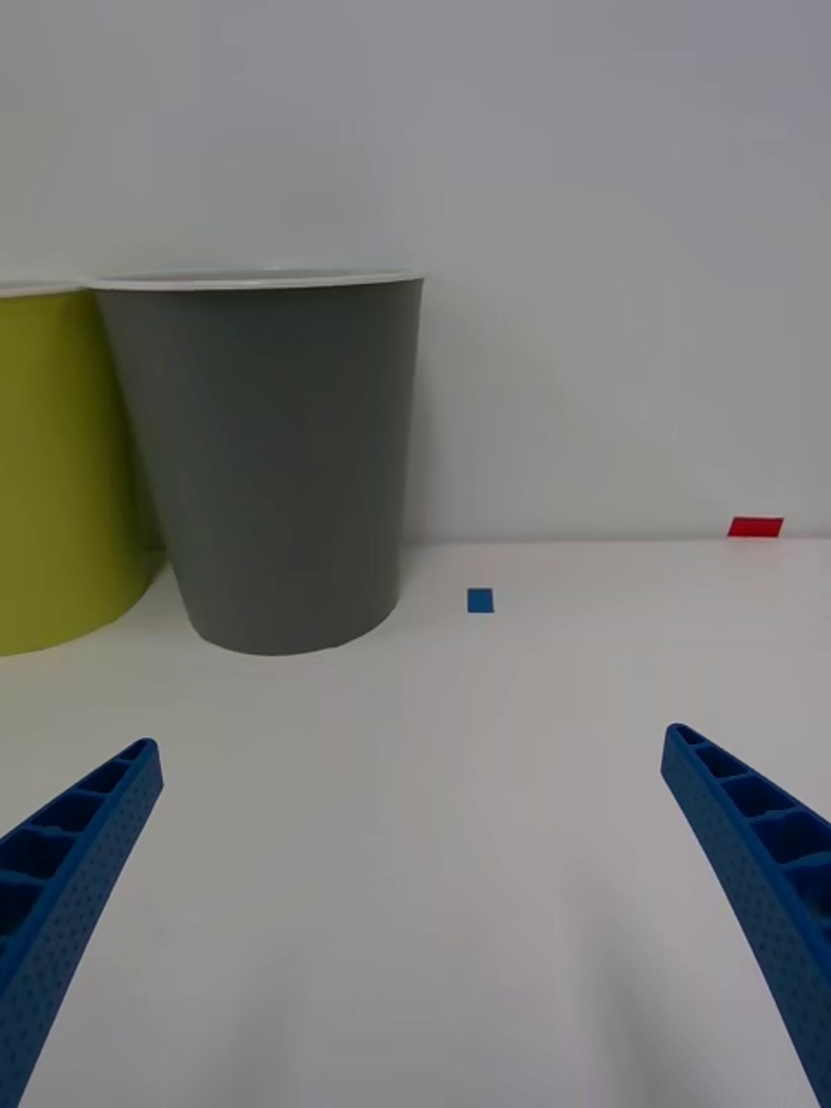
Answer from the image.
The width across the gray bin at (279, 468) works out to 168 mm.
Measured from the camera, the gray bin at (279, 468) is 385 mm away.
